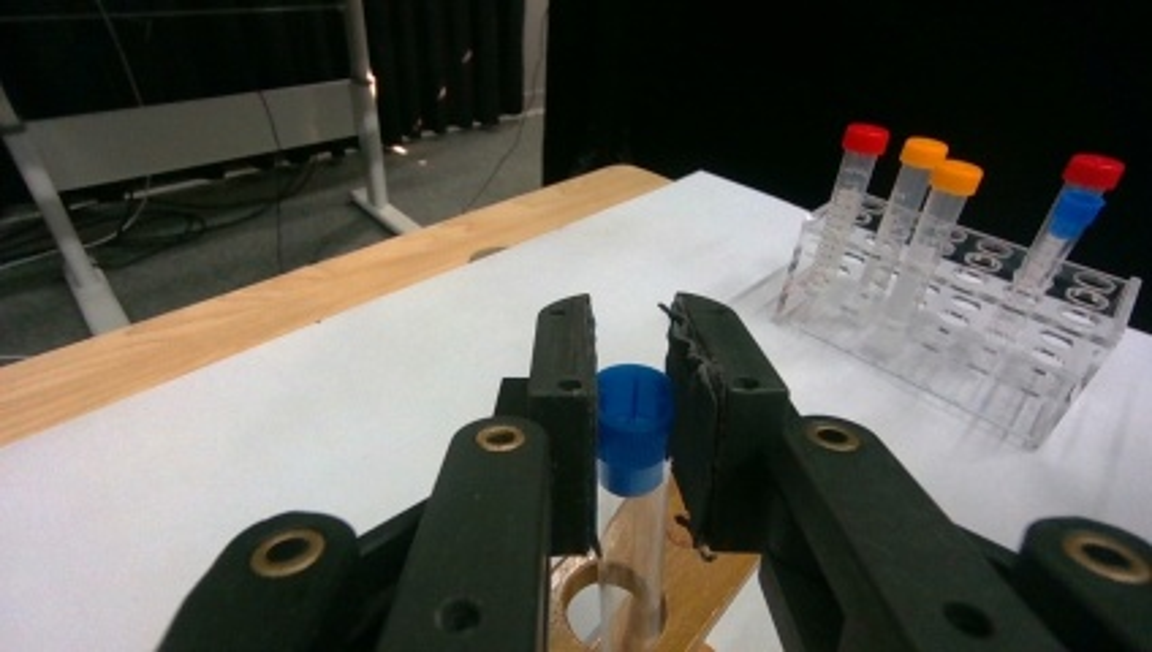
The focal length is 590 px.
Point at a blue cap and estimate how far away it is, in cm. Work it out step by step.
Position in the image: (634, 387)
Edge pixels: (635, 365), (635, 495)
Size in pixels = 495 - 365 = 130 px
Physical size ~ 2.1 cm
Depth = focal length * physical size / size in pixels = 590 * 2.1 / 130 = 9.5 cm
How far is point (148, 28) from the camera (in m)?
1.52
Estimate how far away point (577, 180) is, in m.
0.60
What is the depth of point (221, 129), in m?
1.45
